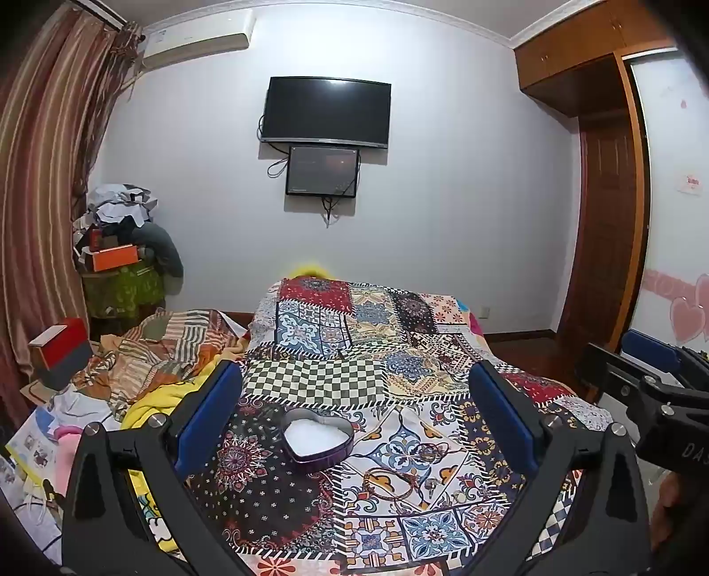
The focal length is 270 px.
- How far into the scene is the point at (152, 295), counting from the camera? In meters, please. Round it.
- The point at (152, 295) sits 1.3 meters from the camera.
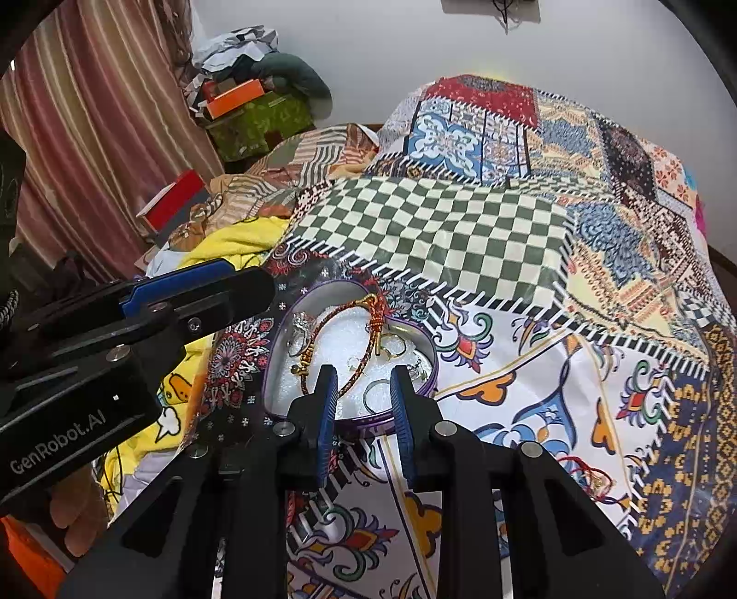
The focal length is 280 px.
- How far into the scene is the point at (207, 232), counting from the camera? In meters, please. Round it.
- The point at (207, 232) sits 0.6 meters from the camera.
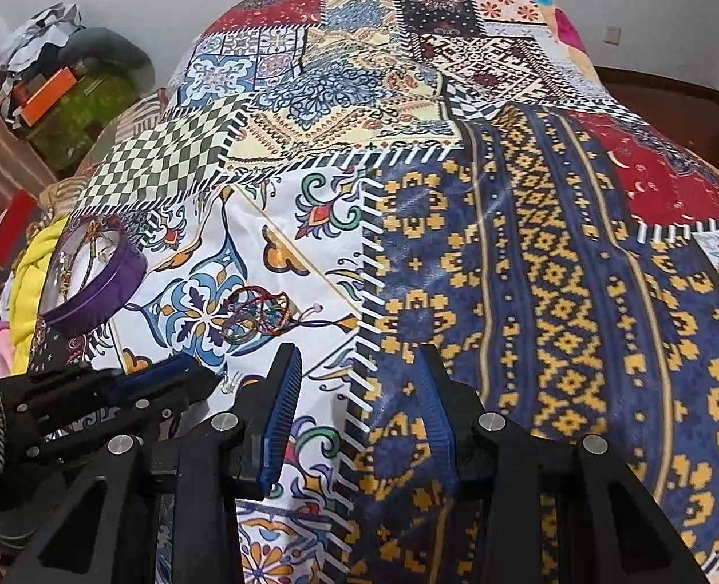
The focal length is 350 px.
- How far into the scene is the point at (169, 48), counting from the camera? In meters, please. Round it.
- The point at (169, 48) sits 1.1 meters from the camera.
